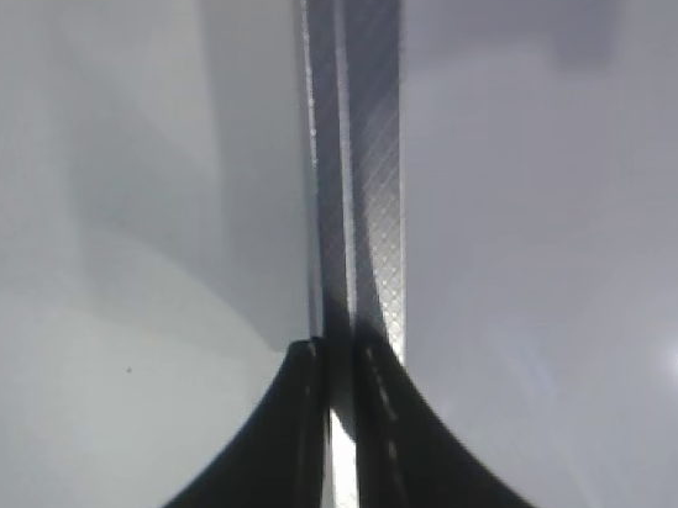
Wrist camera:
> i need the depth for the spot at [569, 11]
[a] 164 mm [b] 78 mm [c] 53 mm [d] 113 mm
[d] 113 mm
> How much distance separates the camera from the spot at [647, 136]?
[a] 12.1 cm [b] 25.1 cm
[a] 12.1 cm
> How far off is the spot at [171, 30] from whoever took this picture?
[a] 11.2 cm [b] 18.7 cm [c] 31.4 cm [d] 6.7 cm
[a] 11.2 cm
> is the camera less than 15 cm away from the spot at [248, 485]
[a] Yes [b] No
[a] Yes
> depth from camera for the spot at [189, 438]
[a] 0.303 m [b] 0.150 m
[b] 0.150 m
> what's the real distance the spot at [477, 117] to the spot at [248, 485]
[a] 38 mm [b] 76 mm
[b] 76 mm
